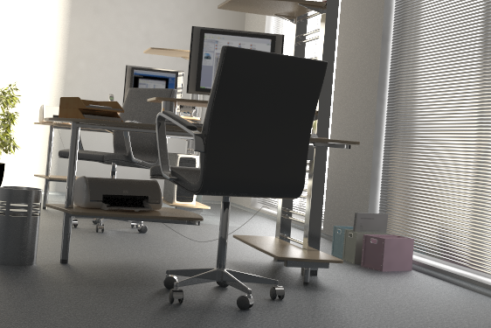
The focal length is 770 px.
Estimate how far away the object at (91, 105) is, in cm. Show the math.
Edge pixels: (59, 106), (121, 106)
Actual size ≈ 33.1 cm
Size in pixels = 121 − 59 = 62 px
Depth = focal length × actual size / size in pixels = 770 × 33.1 / 62 = 411.1 cm
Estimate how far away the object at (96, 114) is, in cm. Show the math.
Edge pixels: (58, 111), (119, 115)
Actual size ≈ 32.2 cm
Size in pixels = √((119 − 58)² + (115 − 111)²) = 61 px
Depth = focal length × actual size / size in pixels = 770 × 32.2 / 61 = 406.5 cm
